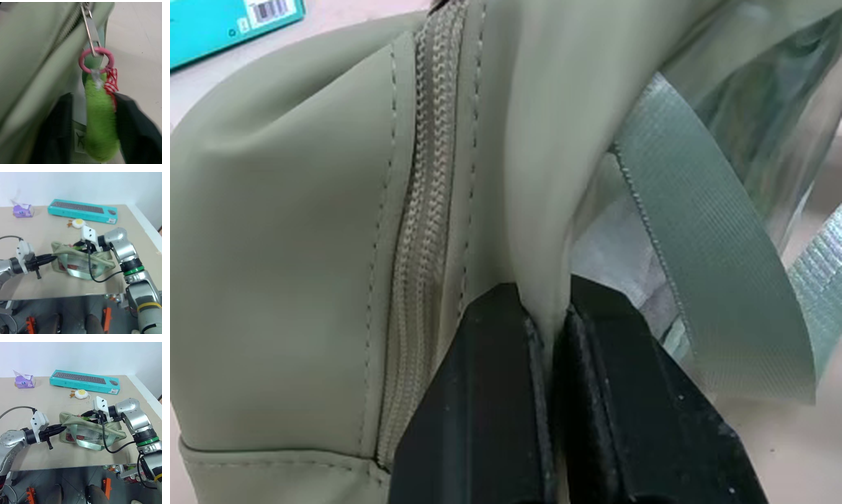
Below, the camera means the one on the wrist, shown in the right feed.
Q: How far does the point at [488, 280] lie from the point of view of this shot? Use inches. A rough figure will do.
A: Somewhere near 4in.
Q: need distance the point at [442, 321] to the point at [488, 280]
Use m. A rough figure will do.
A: Roughly 0.01m.
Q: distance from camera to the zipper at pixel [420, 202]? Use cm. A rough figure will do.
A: I'd estimate 10cm.
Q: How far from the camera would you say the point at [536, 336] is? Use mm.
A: The camera is 80mm from the point at [536, 336].
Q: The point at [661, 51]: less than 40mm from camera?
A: no
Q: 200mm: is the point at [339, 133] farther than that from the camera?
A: no
